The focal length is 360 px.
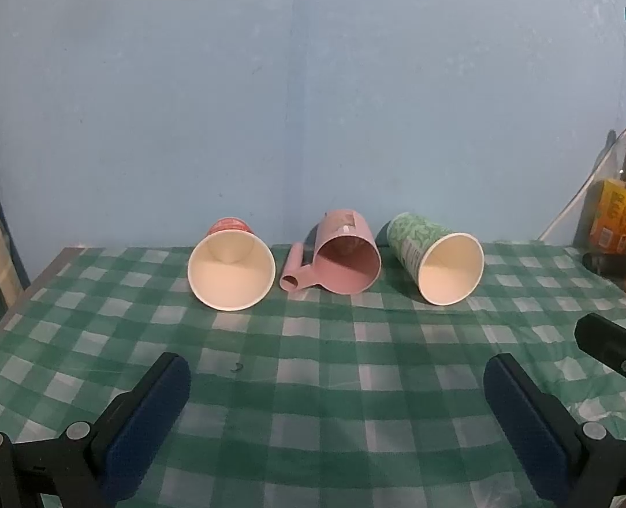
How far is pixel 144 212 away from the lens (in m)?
0.458

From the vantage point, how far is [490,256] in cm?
49.2

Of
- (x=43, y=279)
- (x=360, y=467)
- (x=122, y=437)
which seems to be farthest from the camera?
(x=43, y=279)

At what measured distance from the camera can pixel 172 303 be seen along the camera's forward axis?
364mm

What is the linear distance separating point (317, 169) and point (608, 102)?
52.4cm

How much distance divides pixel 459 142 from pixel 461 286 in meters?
0.203

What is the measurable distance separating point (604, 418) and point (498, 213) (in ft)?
1.182

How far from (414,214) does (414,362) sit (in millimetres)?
226

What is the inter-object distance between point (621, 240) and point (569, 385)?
37.0 centimetres

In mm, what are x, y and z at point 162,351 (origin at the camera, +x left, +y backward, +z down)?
(140, -300, 90)

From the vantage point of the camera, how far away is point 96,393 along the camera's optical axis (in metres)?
0.244

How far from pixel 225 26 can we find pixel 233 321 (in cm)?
34.3

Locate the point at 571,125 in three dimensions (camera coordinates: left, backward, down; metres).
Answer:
(-0.414, -0.434, -0.210)

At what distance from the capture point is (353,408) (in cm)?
25.7

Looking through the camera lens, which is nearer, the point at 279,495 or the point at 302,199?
the point at 279,495

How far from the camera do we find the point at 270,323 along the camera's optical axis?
0.347 metres

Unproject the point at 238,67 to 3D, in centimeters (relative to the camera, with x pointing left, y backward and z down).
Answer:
(9.4, -38.3, -22.6)

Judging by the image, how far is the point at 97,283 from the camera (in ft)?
1.259

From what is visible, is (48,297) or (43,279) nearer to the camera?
(48,297)

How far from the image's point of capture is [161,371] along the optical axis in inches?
3.66

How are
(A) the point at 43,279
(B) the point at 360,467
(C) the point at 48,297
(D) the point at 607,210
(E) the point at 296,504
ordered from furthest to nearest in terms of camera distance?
(D) the point at 607,210, (A) the point at 43,279, (C) the point at 48,297, (B) the point at 360,467, (E) the point at 296,504

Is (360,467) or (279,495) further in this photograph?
(360,467)

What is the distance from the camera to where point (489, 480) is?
0.190 m
